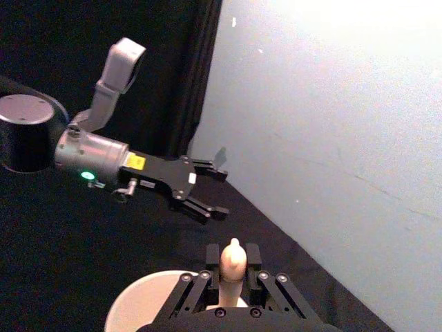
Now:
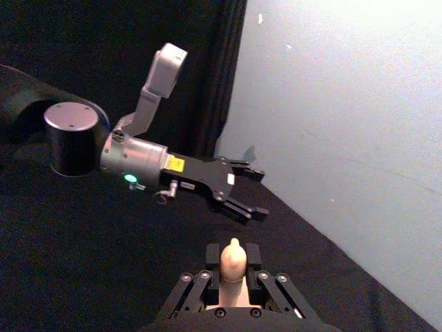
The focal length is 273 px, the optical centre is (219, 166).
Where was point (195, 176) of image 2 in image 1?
[156, 175]
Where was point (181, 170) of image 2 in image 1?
[141, 168]
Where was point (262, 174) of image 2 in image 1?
[225, 174]
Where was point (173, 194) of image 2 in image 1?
[130, 192]
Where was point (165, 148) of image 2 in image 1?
[125, 145]
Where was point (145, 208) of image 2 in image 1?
[108, 207]
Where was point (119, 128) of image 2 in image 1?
[75, 123]
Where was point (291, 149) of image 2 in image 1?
[260, 150]
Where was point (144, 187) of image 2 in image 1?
[104, 185]
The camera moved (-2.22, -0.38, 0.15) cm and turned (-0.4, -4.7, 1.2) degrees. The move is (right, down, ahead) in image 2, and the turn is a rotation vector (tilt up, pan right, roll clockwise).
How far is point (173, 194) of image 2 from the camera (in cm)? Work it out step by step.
Same point in image 1: (130, 192)
Lens distortion: small
With the camera's turn undone = (130, 192) rotated by (0.4, 4.7, -1.2) degrees = (155, 191)
Shift in x = 155 − 173 = -18 px
Pixels from centre = 155 − 219 = -64 px
Depth = (focal length × move right − pixels from centre × move ahead) ÷ shift = (273 × (-2.22) − (-64) × 0.15) ÷ (-18) = (-606.06 − (-9.6)) ÷ (-18) = -596.46 ÷ (-18) = 33.1 cm
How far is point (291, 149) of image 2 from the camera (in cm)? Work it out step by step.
Same point in image 1: (260, 150)
Lens distortion: small
With the camera's turn undone = (260, 150) rotated by (0.4, 4.7, -1.2) degrees = (283, 147)
Shift in x = 283 − 291 = -8 px, too small to triangulate
Depth ≈ 68.2 cm
